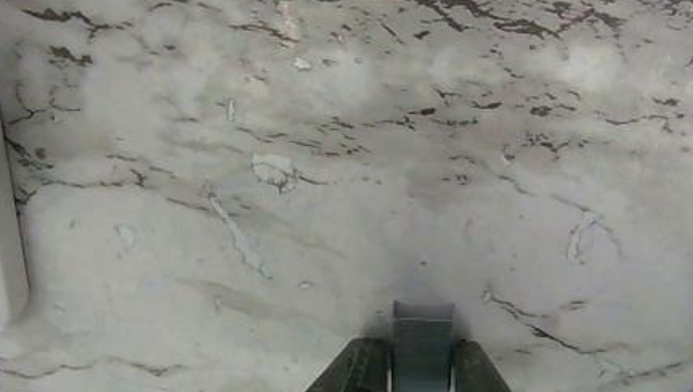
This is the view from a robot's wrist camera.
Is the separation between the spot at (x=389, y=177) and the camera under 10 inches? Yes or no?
Yes

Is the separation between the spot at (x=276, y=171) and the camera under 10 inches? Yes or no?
Yes

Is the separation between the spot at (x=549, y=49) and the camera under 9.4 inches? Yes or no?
Yes

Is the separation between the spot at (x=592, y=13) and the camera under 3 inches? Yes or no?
No

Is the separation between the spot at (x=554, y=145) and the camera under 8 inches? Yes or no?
Yes

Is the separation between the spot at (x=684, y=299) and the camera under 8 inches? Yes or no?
Yes

